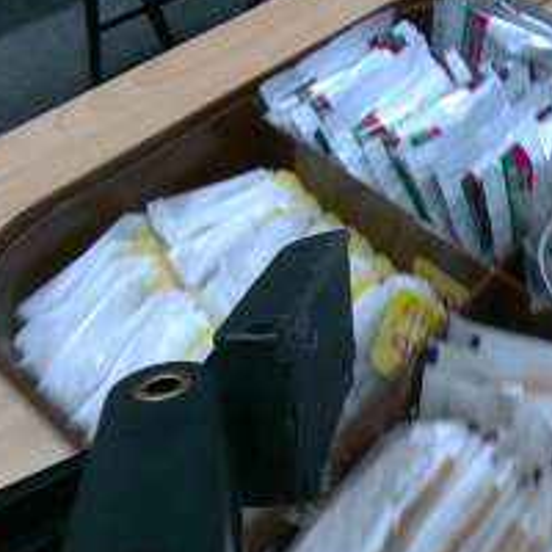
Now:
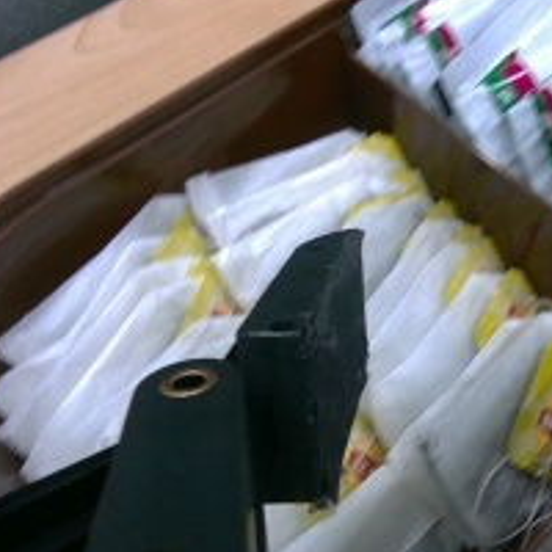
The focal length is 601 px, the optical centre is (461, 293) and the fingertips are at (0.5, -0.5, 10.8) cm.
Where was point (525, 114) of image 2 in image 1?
[377, 148]
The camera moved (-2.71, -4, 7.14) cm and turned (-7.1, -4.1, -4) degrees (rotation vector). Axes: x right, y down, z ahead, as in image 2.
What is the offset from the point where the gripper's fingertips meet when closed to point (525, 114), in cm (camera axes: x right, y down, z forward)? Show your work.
Match in image 1: (377, 148)
Lens distortion: small
Corrected for the turn = (377, 148) rotated by (7.1, 4.1, 4) degrees = (431, 63)
Shift in x = 431 - 525 = -94 px
Pixels from centre = 431 - 461 = -30 px
Depth = (focal length * move right - pixels from centre * move ahead) / shift = (601 * (-2.71) - (-30) * 7.14) / (-94) = (-1628.71 - (-214.2)) / (-94) = -1414.51 / (-94) = 15.0 cm
Right of the camera = (x - centre x) * depth / focal length = (525 - 461) * 15.0 / 601 = 1.6 cm
Down from the camera = (y - centre y) * depth / focal length = (114 - 293) * 15.0 / 601 = -4.5 cm
From the fingertips = (right, down, depth) - fingertips = (1.6, -4.5, 15.0) - (0.5, -0.5, 10.8) = (1.1, -4.0, 4.2) cm
Would closing now pinch that exact spot? no
